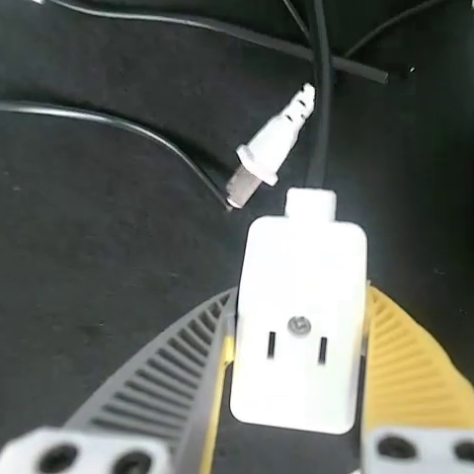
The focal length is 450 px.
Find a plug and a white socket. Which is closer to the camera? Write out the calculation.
Plug: at (275, 148), depth ≈ 16.8 cm
White socket: at (297, 335), depth ≈ 11.6 cm
Compare the depths: 11.6 < 16.8
Closer to the camera: white socket
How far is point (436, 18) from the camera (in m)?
0.164
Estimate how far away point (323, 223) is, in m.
0.118
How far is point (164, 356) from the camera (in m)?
0.098
